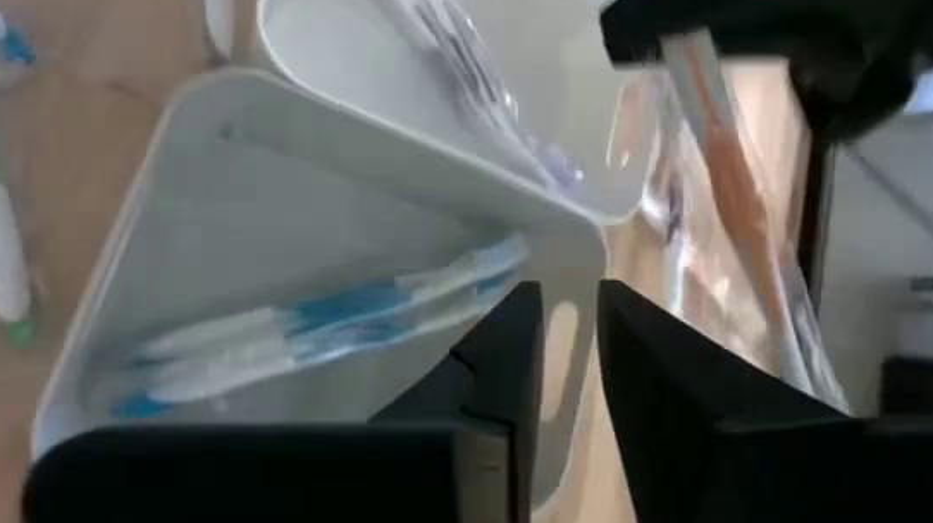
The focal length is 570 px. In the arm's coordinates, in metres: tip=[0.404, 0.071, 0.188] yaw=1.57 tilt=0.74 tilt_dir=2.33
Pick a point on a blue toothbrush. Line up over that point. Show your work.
Blue toothbrush: pixel (324, 315)
Going straight down, the gripper lands at: (330, 292)
Error right in the image ≈ -0.005 m
Error up in the image ≈ -0.010 m
Image right, in the arm's axes = (cos(yaw), sin(yaw)) = (cos(1.57), sin(1.57)) = (0.001, 1.000)
Image up, in the arm's axes = (-sin(yaw), cos(yaw)) = (-1.000, 0.001)
Move = error right · image right + error up · image up = -0.005 · (0.001, 1.000) + (-0.010) · (-1.000, 0.001) = (0.010, -0.005) m
New position = tip + move = (0.404, 0.071) + (0.010, -0.005) = (0.414, 0.066) m
Length of the move = √(0.010² + (-0.005)²) = 0.011 m
Lined up already (within 0.02 m)? 0.011 < 0.02, so yes
